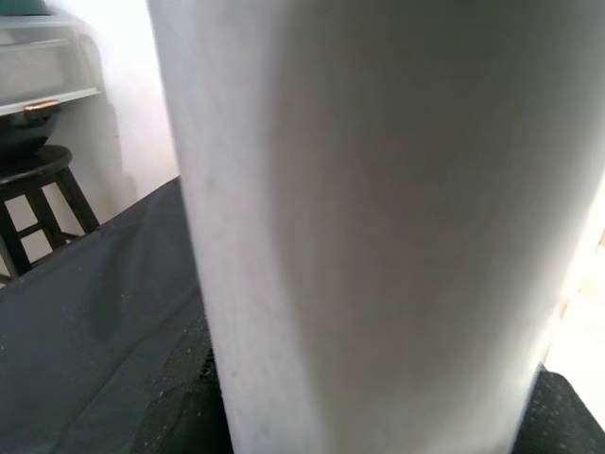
Operator: Can you tell how far the spot at pixel [306, 78] is from the camera? Tell me briefly.
Robot: The depth of the spot at pixel [306, 78] is 4.3 centimetres.
Operator: Along the viewing direction, how far away is the spot at pixel [68, 403]? Use a full sentence.
Robot: The estimated depth of the spot at pixel [68, 403] from the camera is 23.5 centimetres.
Operator: Checking: how far is the spot at pixel [524, 152] from my camera right now? Use a full sentence.
Robot: The scene depth at the spot at pixel [524, 152] is 4.3 centimetres.
Operator: Please compare the spot at pixel [29, 137] and the spot at pixel [44, 434] and say which is nearer to the camera. Use a full sentence.
Robot: Of the spot at pixel [29, 137] and the spot at pixel [44, 434], the one in front from the camera's view is the spot at pixel [44, 434].
Operator: Which is farther from the spot the photo was taken from, the spot at pixel [35, 397] or the spot at pixel [214, 63]? Use a full sentence.
Robot: Out of the spot at pixel [35, 397] and the spot at pixel [214, 63], the one further from the camera is the spot at pixel [35, 397].
Operator: What distance separates the spot at pixel [44, 434] from the spot at pixel [35, 397]? Use a full sentence.
Robot: The real-world distance between the spot at pixel [44, 434] and the spot at pixel [35, 397] is approximately 3.3 centimetres.
Operator: What's the distance between the spot at pixel [214, 63] and the spot at pixel [29, 137]? Use a full sentence.
Robot: The distance separating the spot at pixel [214, 63] and the spot at pixel [29, 137] is roughly 97.5 centimetres.
